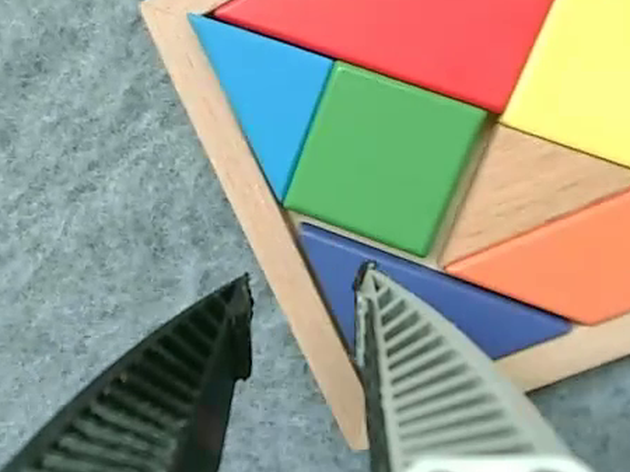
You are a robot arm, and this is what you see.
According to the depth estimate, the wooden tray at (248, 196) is 14.8 cm from the camera.
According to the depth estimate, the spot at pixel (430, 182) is 14.1 cm from the camera.
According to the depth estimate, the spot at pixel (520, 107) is 13.6 cm from the camera.
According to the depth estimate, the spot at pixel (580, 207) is 13.8 cm from the camera.
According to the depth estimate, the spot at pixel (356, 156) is 14.2 cm from the camera.
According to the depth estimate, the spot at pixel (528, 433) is 8.6 cm from the camera.
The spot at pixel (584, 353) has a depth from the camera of 14.7 cm.
